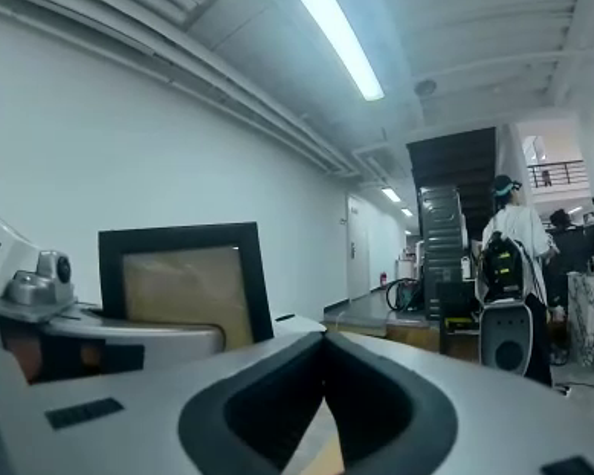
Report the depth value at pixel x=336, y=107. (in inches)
The camera is 92.9 in from pixel x=336, y=107.
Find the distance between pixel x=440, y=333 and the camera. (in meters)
Approximately 1.846 m.
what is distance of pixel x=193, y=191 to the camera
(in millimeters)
It's 1723 mm away.
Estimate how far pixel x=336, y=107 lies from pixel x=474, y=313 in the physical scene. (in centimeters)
They're about 286.0 cm apart.
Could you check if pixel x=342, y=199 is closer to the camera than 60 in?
No.
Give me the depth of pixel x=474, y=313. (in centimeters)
Roughly 210.4 cm.
